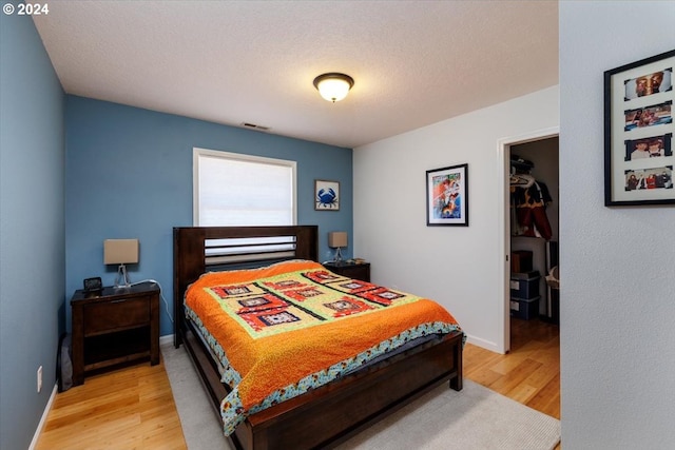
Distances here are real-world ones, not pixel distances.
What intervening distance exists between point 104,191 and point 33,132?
1.29 meters

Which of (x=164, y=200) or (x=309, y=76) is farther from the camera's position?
(x=164, y=200)

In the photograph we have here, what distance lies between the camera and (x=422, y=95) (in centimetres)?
286

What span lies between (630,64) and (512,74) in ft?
5.98

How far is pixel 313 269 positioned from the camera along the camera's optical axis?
148 inches

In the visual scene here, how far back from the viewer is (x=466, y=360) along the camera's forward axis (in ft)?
9.66

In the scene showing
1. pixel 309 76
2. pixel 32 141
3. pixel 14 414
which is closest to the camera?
pixel 14 414

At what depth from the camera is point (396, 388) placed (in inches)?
80.2

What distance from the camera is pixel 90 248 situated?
9.57 feet

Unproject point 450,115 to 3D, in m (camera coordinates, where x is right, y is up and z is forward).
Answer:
(1.28, 1.24, 3.39)

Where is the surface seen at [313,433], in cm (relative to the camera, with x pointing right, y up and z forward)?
(-13, -114, 164)

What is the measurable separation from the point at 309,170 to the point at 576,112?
363cm

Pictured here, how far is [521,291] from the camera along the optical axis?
413cm

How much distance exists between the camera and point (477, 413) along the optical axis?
2.12 meters

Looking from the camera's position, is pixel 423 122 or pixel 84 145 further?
pixel 423 122

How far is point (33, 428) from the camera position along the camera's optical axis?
1781mm

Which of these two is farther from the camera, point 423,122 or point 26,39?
point 423,122

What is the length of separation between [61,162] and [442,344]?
3.57m

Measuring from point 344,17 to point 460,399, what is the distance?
276 cm

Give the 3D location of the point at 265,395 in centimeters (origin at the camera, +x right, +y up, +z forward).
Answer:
(-36, -85, 150)

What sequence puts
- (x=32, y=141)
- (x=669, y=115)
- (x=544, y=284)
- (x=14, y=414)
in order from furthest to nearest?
(x=544, y=284), (x=32, y=141), (x=14, y=414), (x=669, y=115)

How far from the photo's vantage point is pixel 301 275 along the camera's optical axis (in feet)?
11.6

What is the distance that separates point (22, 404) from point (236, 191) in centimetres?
259
